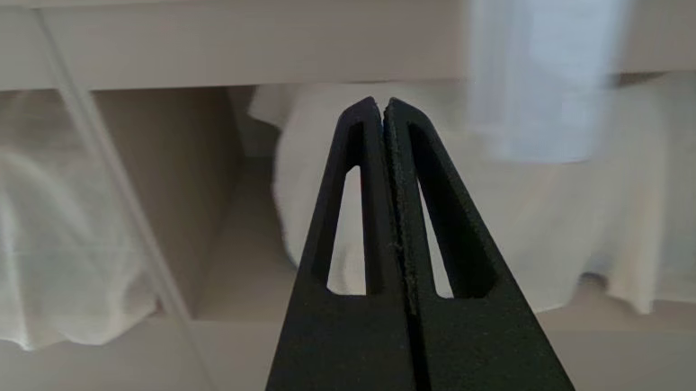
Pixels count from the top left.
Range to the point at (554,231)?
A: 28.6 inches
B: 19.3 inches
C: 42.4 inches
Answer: A: 28.6 inches
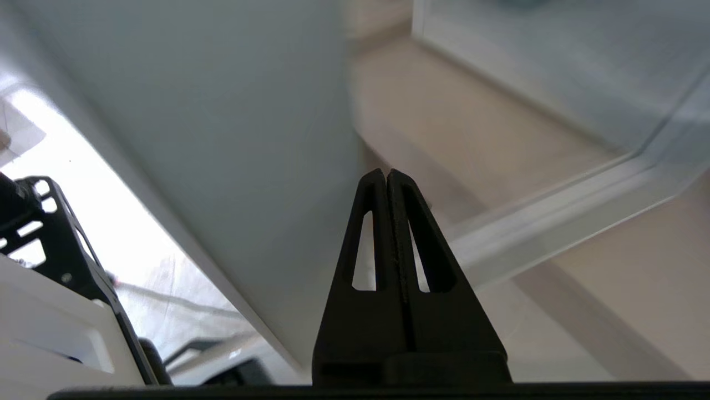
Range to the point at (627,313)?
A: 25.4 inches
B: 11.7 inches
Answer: B: 11.7 inches
